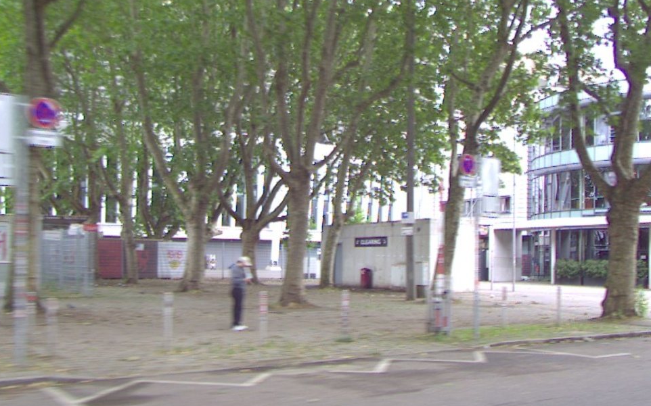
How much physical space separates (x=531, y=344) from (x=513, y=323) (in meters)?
3.16

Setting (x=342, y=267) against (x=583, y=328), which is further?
(x=342, y=267)

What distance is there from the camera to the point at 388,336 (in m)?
13.4

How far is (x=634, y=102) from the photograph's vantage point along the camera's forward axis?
19.9 meters

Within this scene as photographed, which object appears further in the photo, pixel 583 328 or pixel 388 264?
pixel 388 264

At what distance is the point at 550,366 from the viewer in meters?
10.1

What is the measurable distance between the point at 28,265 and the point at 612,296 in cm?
1578

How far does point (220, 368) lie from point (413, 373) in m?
2.70

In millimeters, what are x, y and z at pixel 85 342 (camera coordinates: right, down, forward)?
(-4130, 2311, 11031)

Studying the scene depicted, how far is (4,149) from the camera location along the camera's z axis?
8.92 metres

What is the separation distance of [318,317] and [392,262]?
1720 cm

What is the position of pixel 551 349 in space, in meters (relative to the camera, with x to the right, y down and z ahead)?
(3.93, 2.48, 11.90)

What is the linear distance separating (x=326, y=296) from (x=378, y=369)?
1473 centimetres

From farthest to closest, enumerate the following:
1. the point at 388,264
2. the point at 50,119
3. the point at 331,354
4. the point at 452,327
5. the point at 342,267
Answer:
the point at 342,267 → the point at 388,264 → the point at 452,327 → the point at 331,354 → the point at 50,119

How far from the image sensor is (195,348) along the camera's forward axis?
36.5 feet

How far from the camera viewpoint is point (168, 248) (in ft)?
148

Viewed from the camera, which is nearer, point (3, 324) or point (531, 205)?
point (3, 324)

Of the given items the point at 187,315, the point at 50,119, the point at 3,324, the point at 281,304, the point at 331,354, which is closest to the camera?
the point at 50,119

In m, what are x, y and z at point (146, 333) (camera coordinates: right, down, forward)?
(-3.52, 2.47, 12.73)

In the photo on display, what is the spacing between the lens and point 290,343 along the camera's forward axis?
12117 millimetres

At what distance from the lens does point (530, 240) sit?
5749 centimetres

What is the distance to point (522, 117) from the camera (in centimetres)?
2920

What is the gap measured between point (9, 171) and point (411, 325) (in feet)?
31.4
